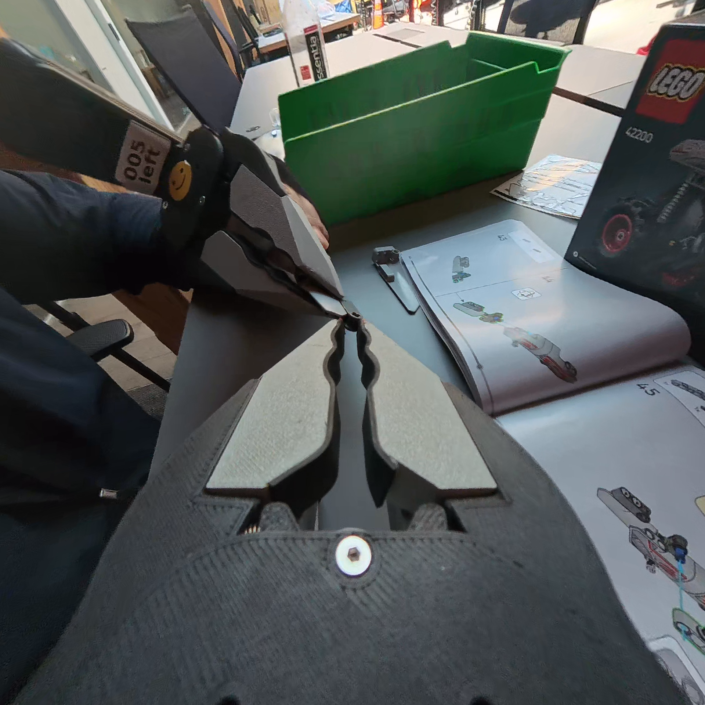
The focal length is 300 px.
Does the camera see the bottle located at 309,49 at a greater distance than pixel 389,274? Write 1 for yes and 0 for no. 1
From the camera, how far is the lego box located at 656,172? 16.9 cm.
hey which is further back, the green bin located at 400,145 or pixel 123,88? Pixel 123,88.
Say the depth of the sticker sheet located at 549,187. 32.5 cm.
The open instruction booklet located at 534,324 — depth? 19.7 cm.
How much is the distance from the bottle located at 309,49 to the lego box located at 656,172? 65.0 cm.
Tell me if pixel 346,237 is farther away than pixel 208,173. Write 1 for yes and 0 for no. 1
